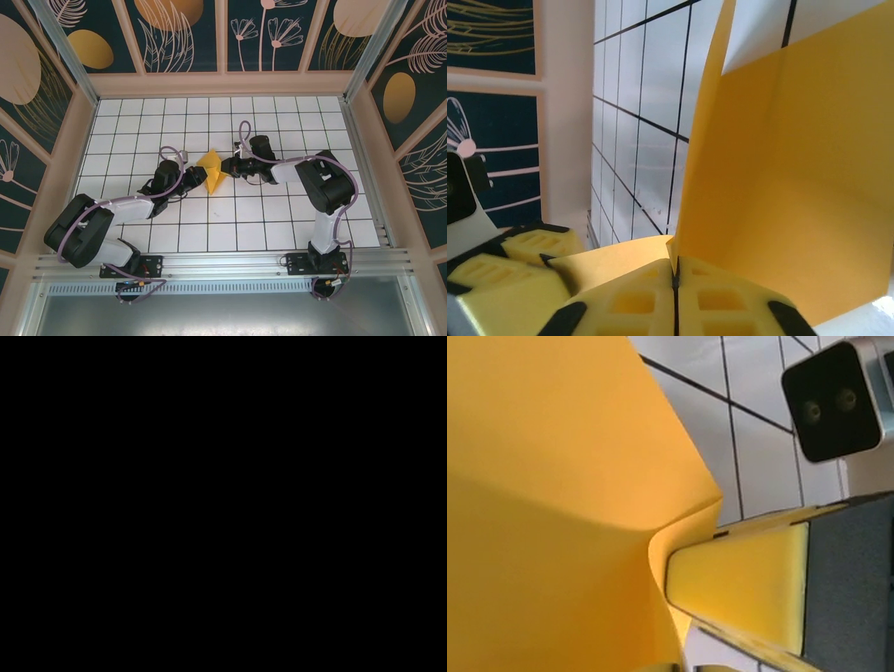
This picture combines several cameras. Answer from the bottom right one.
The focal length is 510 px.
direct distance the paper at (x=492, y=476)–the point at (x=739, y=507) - 199 millimetres.
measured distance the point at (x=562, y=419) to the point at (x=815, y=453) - 105 millimetres.
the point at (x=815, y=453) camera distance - 202 millimetres.
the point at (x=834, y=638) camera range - 137 millimetres.
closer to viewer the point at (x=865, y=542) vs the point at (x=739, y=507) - The point at (x=865, y=542).
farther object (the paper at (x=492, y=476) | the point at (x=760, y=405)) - The point at (x=760, y=405).
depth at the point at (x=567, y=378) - 155 millimetres.
